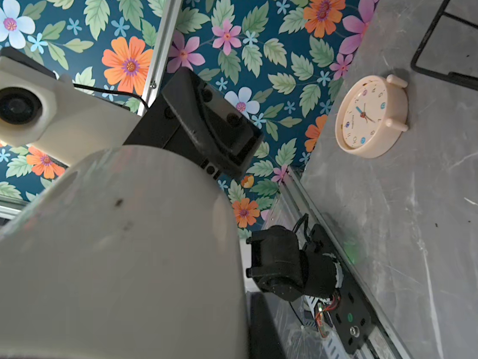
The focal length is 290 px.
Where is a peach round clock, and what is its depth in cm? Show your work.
Location: (371, 116)
Opposite edges: (370, 75), (372, 158)
Size in the image = sqrt((372 - 370)^2 + (158 - 75)^2) = 83 px
Physical size: about 13.2 cm
Depth = focal length * physical size / size in the image = 290 * 13.2 / 83 = 46.1 cm
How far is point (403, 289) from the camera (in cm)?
36.1
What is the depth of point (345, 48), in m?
0.678
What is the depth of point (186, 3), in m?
0.613
